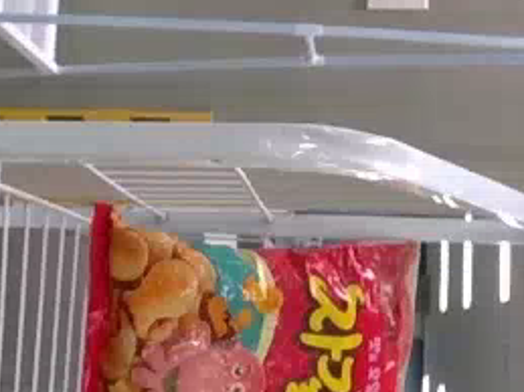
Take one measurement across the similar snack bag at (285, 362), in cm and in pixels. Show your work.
True size ≈ 20.6 cm
Edges: (87, 349), (404, 370)
Size in pixels = sqrt((404 - 87)^2 + (370 - 349)^2) = 318 px
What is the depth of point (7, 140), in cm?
32.5
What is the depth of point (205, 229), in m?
0.569
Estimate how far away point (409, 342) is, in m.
0.529
